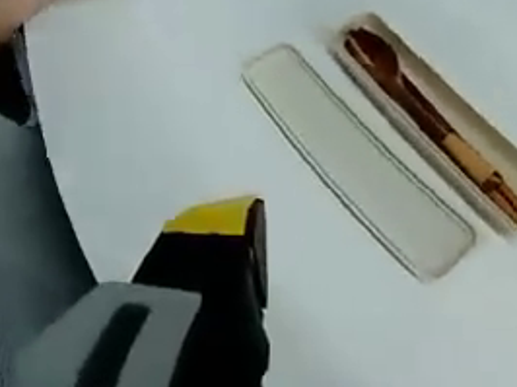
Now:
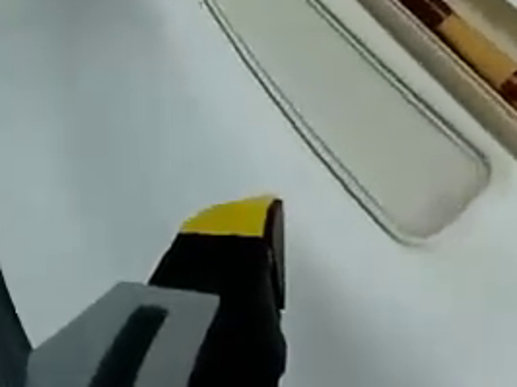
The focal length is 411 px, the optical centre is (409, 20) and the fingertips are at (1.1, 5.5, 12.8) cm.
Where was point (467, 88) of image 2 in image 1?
[460, 184]
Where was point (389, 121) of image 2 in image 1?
[409, 204]
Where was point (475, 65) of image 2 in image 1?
[465, 168]
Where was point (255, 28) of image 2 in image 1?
[308, 132]
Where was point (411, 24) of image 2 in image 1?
[421, 139]
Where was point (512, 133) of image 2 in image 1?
[488, 213]
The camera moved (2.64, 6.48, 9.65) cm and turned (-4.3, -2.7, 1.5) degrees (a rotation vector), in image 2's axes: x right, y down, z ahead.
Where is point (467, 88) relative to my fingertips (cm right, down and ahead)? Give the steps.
In image 1: (460, 184)
Lens distortion: too large to triangulate
Depth ≈ 19.6 cm
Right of the camera = (x − centre x) × depth ÷ focal length = (467 − 409) × 19.6 ÷ 411 = 2.8 cm
Down from the camera = (y − centre y) × depth ÷ focal length = (88 − 20) × 19.6 ÷ 411 = 3.2 cm
From the fingertips = (right, down, depth) − fingertips = (2.8, 3.2, 19.6) − (1.1, 5.5, 12.8) = (1.7, -2.3, 6.8) cm
Between the fingers? no
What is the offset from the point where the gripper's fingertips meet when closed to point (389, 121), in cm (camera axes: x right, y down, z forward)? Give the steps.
In image 1: (409, 204)
Lens distortion: too large to triangulate
Depth ≈ 18.9 cm
Right of the camera ≈ -0.9 cm
Down from the camera ≈ 4.8 cm
From the fingertips = (right, down, depth) − fingertips = (-0.9, 4.8, 18.9) − (1.1, 5.5, 12.8) = (-2.0, -0.7, 6.1) cm
Between the fingers? no
